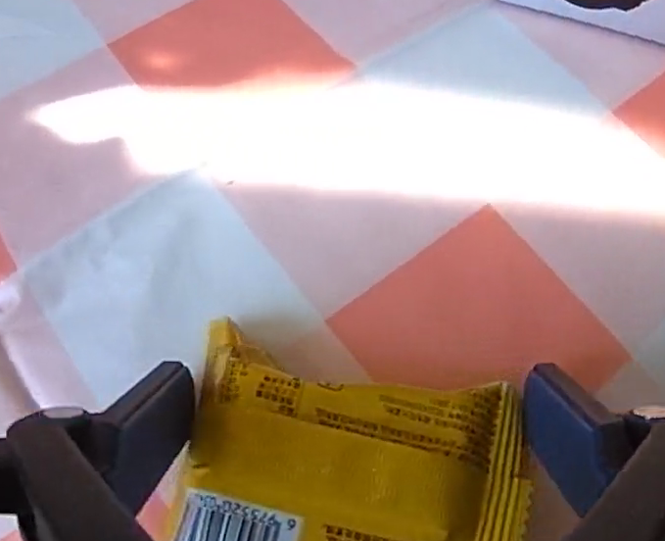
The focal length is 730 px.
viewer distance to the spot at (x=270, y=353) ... 17 cm
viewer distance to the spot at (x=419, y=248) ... 18 cm
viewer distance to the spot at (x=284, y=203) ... 19 cm
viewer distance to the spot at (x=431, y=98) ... 20 cm
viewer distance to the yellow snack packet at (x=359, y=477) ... 13 cm
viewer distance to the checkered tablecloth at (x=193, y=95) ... 20 cm
